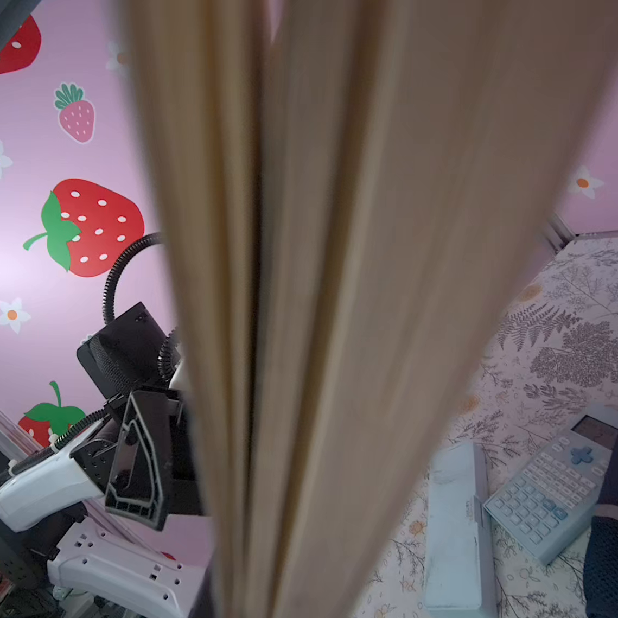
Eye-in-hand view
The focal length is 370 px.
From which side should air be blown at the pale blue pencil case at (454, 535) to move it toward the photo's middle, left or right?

right

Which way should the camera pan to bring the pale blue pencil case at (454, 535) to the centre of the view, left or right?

right

